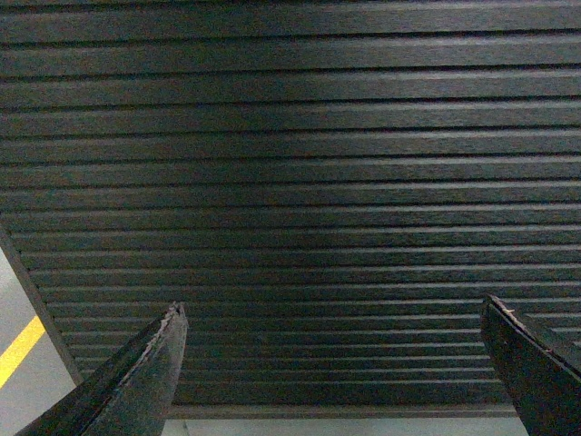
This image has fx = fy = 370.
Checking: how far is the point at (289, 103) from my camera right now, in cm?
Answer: 27 centimetres.
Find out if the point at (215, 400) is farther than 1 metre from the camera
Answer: Nope.
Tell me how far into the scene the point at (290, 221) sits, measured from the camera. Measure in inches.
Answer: 13 inches.
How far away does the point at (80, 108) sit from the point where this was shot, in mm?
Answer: 283 millimetres.
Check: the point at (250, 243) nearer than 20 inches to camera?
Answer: Yep.
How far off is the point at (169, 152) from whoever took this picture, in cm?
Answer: 29 centimetres.
